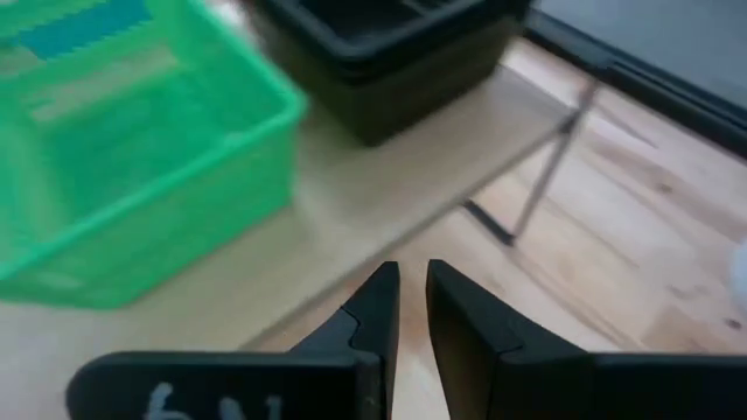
> Is the closest approach of the TCP's axis to the black baskets located at x=386, y=42 within 1 in?
No.
> How far to go forward till I'm level with the black baskets located at x=386, y=42, in inches? A rough figure will do.
2 in along the approach axis.
